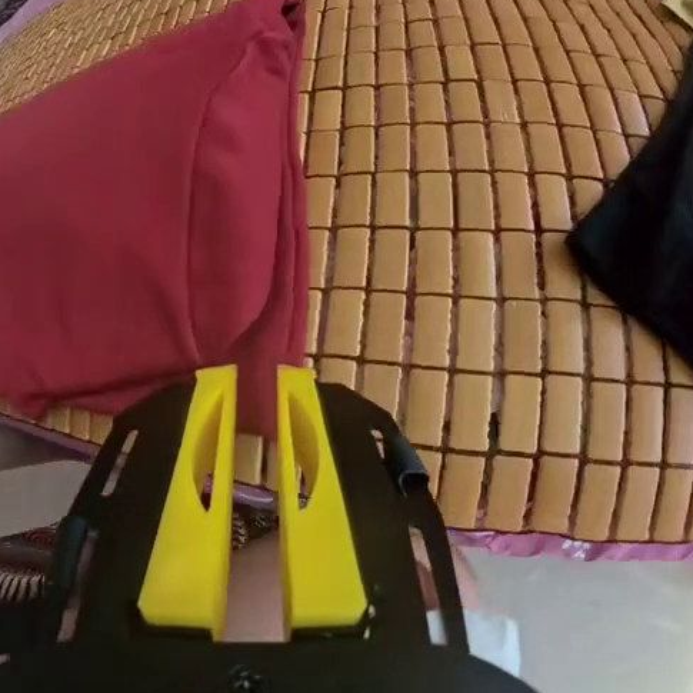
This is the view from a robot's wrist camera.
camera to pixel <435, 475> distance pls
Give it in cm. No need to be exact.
Estimated at 18cm.
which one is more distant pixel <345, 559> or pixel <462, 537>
The more distant is pixel <462, 537>.
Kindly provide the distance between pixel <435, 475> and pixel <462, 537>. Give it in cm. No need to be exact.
~4cm
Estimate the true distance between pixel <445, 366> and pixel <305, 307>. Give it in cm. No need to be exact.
My estimate is 8cm.
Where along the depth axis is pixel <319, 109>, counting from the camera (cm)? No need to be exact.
Roughly 24cm from the viewpoint.
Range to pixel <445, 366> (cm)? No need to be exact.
It's roughly 19cm from the lens.
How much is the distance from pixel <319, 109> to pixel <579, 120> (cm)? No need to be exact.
Somewhere around 16cm.
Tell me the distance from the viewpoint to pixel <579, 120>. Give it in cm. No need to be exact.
20cm.
